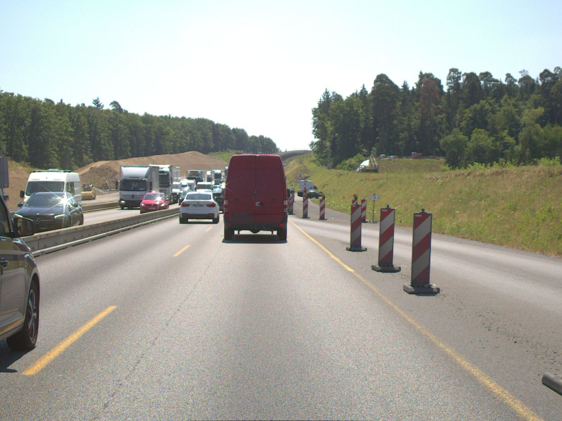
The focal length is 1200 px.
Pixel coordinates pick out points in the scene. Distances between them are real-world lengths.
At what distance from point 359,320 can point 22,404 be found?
6434 millimetres

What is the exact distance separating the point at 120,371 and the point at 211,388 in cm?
108

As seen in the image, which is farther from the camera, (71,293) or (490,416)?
(71,293)

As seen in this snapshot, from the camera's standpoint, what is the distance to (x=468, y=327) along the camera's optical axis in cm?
1352

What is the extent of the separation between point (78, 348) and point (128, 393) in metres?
2.69

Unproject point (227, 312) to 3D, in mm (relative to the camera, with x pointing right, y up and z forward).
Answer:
(-653, -1246, 14723)

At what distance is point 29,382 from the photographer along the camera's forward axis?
9385mm

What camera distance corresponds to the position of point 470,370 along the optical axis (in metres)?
10.2

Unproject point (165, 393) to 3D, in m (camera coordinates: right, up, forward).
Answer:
(-0.87, -1.37, 9.07)

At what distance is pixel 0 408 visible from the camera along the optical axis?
8249mm

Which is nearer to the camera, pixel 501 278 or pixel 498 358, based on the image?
pixel 498 358

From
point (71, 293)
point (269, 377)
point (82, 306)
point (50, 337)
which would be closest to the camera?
point (269, 377)

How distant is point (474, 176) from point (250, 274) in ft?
187

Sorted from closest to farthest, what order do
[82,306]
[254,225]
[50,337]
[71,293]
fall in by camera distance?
[50,337] → [82,306] → [71,293] → [254,225]

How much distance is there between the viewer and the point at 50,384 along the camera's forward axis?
362 inches

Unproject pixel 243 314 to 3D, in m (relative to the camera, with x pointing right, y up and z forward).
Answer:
(-0.45, -1.26, 14.65)

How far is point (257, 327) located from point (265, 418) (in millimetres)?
5263

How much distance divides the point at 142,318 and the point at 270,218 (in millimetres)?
21572

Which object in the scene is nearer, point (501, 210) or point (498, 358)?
point (498, 358)

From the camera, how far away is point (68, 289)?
17731mm

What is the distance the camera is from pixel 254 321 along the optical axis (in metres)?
13.8

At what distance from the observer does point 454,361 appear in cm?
1071

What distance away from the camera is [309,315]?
47.9ft
